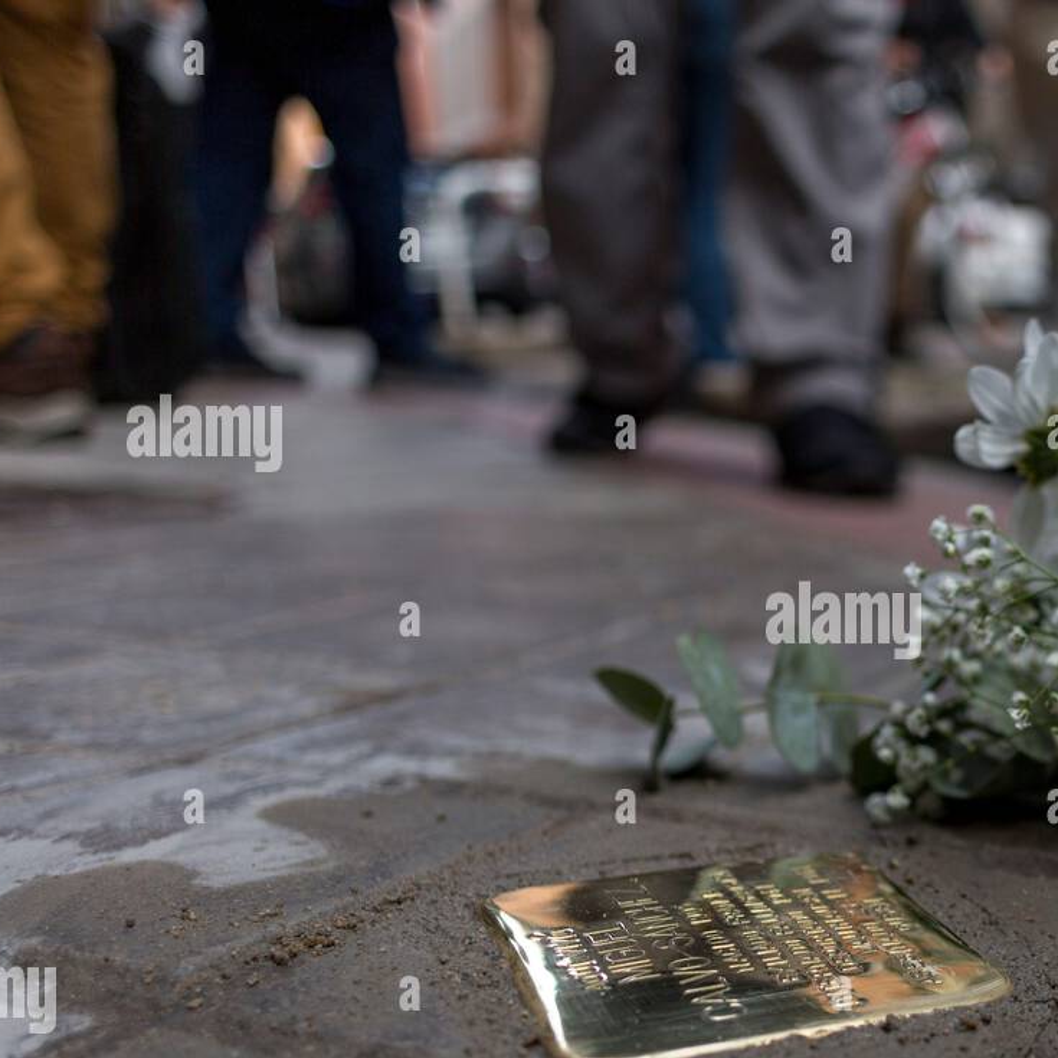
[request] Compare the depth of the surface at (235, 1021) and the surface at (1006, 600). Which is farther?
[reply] The surface at (1006, 600)
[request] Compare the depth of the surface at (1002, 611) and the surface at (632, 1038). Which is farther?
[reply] The surface at (1002, 611)
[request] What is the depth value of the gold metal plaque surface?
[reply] 586 mm
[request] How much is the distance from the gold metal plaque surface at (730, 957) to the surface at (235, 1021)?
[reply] 109 mm
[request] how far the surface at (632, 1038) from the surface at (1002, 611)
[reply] 171 mm
